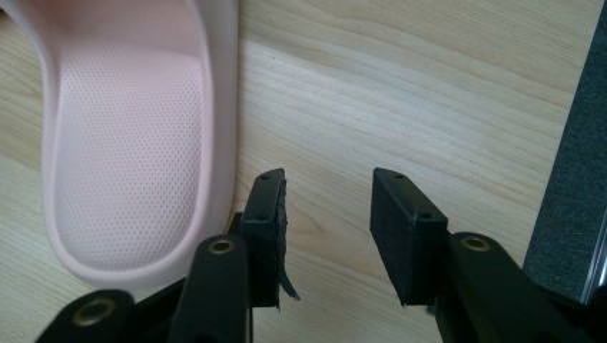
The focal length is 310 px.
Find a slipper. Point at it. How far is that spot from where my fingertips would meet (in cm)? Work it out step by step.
Where the fingertips would meet: pixel (327, 189), depth ≈ 11.2 cm
Slipper: pixel (138, 55), depth ≈ 15.8 cm
Ahead = object depth − fingertip depth = 15.8 − 11.2 = 4.6 cm
Right of the fingertips ≈ -9.3 cm
Down from the fingertips ≈ -6.6 cm
Total distance = √(ahead² + right² + down²) = √(4.6² + (-9.3)² + (-6.6)²) = 12.3 cm
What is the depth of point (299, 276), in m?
0.159
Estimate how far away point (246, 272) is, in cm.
6.2
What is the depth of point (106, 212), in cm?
13.6
